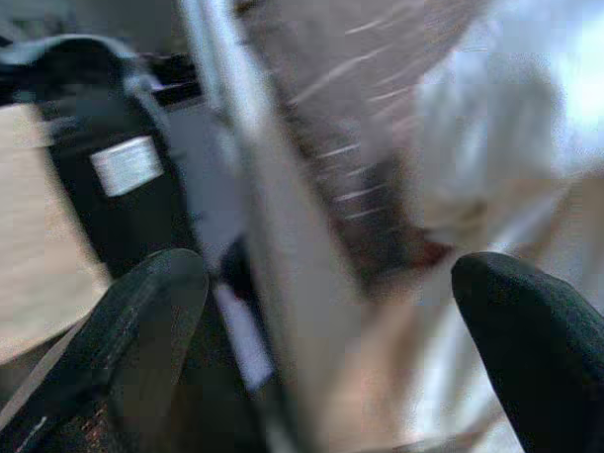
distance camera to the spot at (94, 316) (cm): 6.7
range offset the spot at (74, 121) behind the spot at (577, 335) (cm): 33.9
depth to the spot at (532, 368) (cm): 7.2
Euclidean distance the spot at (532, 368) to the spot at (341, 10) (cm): 29.1
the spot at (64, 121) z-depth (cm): 39.4
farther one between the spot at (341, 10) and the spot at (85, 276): spot at (85, 276)
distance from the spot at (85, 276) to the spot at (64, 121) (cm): 15.7
